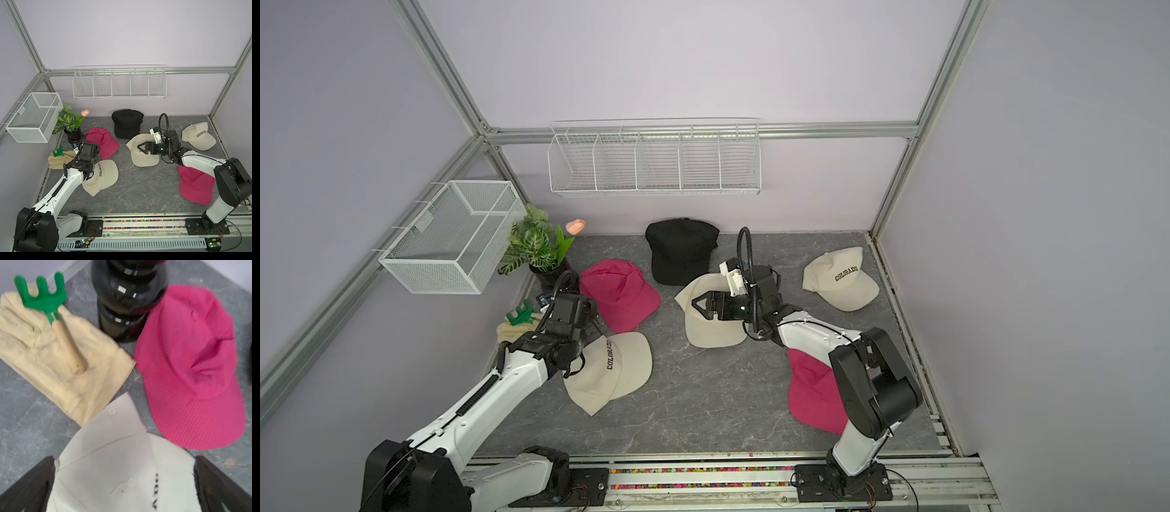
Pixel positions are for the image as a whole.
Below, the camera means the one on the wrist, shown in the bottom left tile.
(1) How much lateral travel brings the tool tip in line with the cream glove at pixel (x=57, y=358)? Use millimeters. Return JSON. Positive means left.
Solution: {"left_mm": 105}
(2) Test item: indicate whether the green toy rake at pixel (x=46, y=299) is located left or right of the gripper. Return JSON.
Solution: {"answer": "left"}
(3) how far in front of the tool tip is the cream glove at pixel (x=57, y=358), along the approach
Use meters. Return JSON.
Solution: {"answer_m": 0.165}
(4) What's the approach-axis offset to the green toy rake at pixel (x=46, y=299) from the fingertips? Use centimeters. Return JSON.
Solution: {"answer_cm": 21.3}
